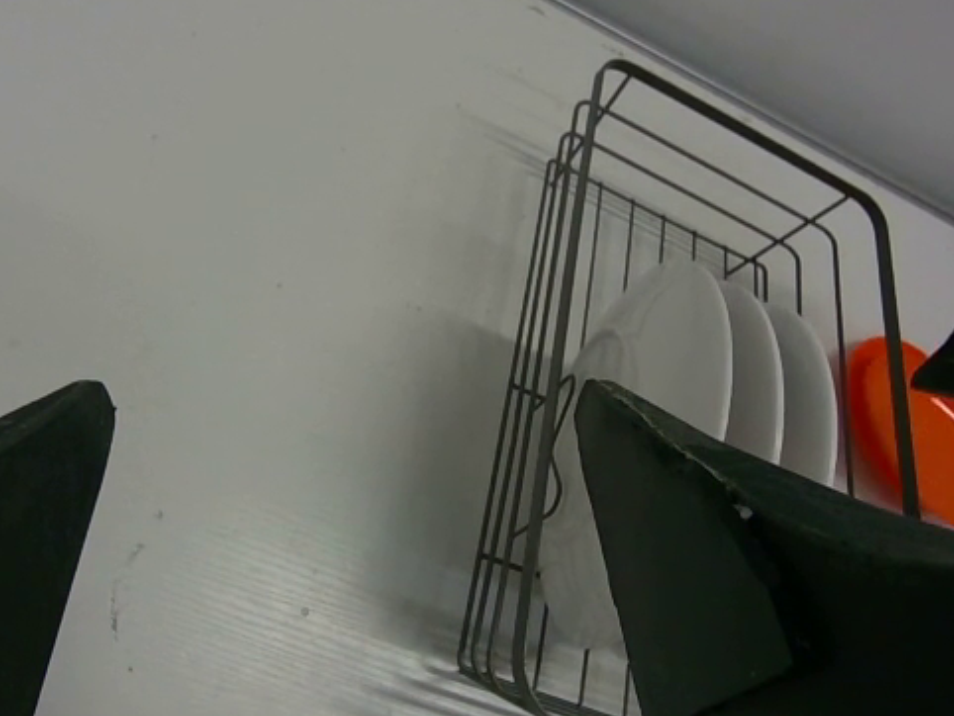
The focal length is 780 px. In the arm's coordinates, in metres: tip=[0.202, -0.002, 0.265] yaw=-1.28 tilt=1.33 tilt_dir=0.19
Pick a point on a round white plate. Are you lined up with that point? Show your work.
Round white plate: pixel (810, 440)
Where the gripper would land if lowered straight down: (164, 560)
Error right in the image ~ 0.235 m
Error up in the image ~ 0.035 m
Image right, in the arm's axes = (cos(yaw), sin(yaw)) = (cos(-1.28), sin(-1.28)) = (0.287, -0.958)
Image up, in the arm's axes = (-sin(yaw), cos(yaw)) = (0.958, 0.287)
Move = error right * image right + error up * image up = 0.235 * (0.287, -0.958) + 0.035 * (0.958, 0.287) = (0.101, -0.215) m
Goal = tip + move = (0.202, -0.002) + (0.101, -0.215) = (0.303, -0.217) m
Length of the move = sqrt(0.101**2 + (-0.215)**2) = 0.238 m
Lined up (within 0.02 m)? 0.238 >= 0.02, so no
